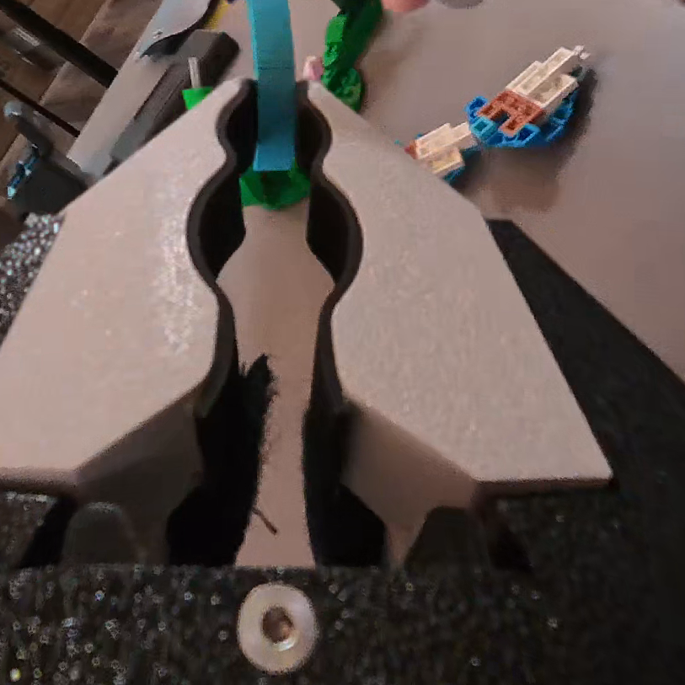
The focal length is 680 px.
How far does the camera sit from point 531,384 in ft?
0.259

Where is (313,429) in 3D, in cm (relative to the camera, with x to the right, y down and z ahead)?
(-1.4, 2.9, 28.5)

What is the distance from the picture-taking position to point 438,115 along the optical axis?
12.05 inches

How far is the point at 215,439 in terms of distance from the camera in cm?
29.1

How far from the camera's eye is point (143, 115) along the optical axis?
493 mm

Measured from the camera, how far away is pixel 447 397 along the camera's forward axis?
0.077 m

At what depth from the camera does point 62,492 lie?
6.6 cm

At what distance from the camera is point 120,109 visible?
1.961ft

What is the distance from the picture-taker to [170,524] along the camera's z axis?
28.3 cm

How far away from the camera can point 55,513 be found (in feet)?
0.213
